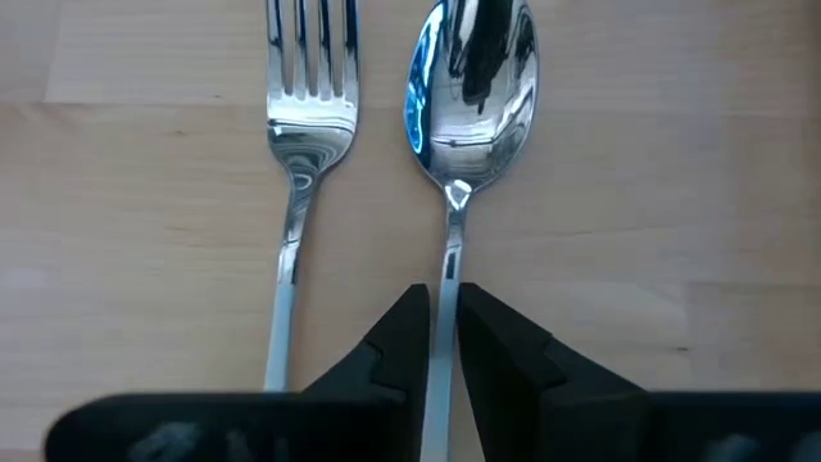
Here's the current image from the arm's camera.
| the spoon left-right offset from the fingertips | right by 0.007 m |
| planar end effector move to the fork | left by 0.037 m and up by 0.045 m |
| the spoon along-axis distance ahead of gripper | 0.024 m |
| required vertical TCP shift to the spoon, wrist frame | up by 0.058 m |
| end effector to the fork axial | 0.024 m |
